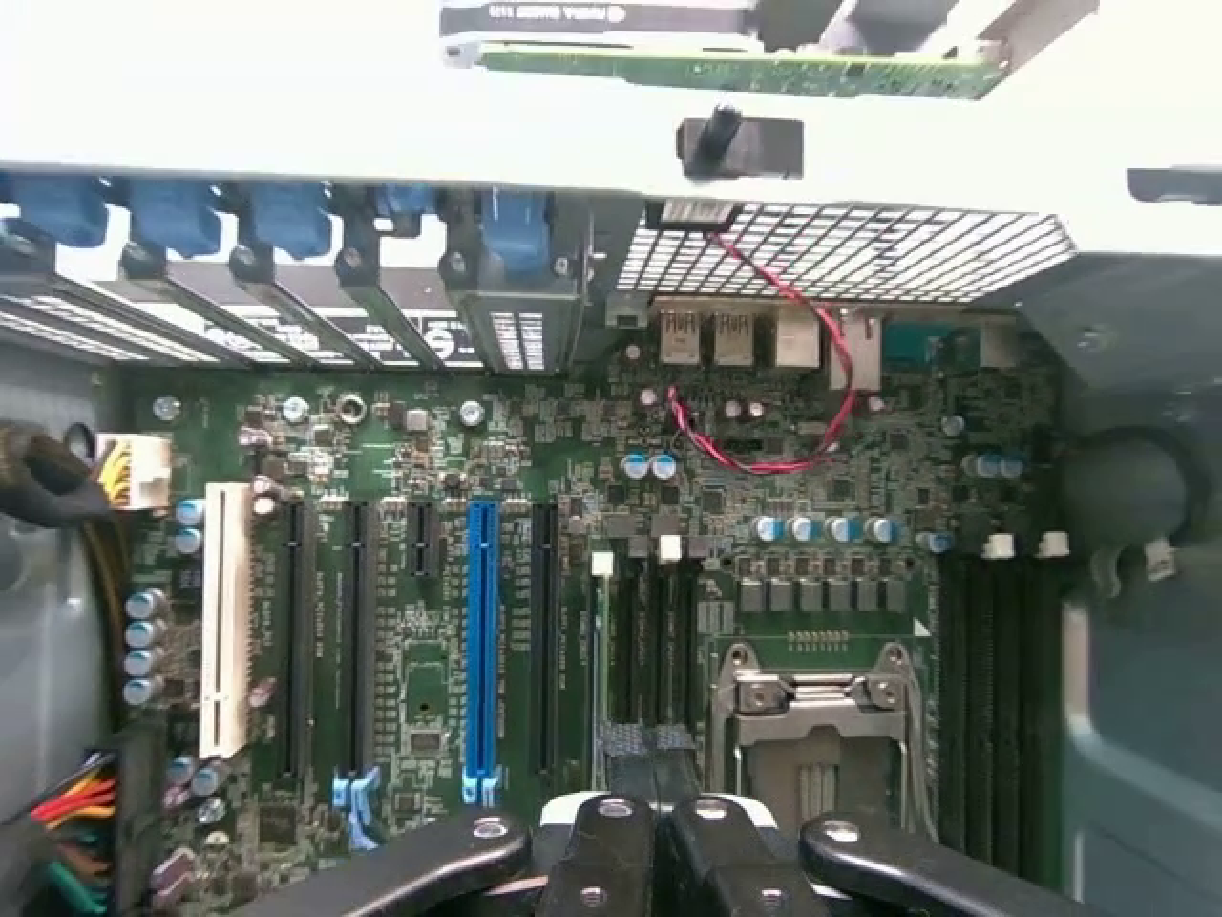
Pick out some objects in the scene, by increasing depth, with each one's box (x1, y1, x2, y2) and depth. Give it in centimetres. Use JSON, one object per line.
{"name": "blue plastic clip", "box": [8, 174, 109, 248], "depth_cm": 13.2}
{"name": "blue plastic clip", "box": [130, 180, 221, 258], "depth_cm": 13.3}
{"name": "blue plastic clip", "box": [250, 181, 332, 260], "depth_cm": 13.4}
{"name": "blue plastic clip", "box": [481, 189, 552, 277], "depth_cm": 13.8}
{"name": "blue plastic clip", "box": [374, 185, 437, 216], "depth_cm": 13.9}
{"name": "multicolored cable bundle", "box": [31, 755, 116, 915], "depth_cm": 21.0}
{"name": "white power connector", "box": [97, 434, 172, 512], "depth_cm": 23.1}
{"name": "white expansion slot", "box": [199, 483, 252, 758], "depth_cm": 23.3}
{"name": "blue plastic clip", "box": [332, 766, 380, 850], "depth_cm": 23.7}
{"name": "black expansion slot", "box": [277, 502, 317, 778], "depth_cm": 23.9}
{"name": "black expansion slot", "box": [342, 501, 380, 774], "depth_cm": 24.2}
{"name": "blue expansion slot", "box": [462, 501, 500, 806], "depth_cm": 24.3}
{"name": "green motherboard", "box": [126, 344, 1056, 913], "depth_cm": 24.4}
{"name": "black expansion slot", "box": [407, 501, 441, 577], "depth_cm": 24.5}
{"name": "black expansion slot", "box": [529, 502, 561, 774], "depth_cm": 24.6}

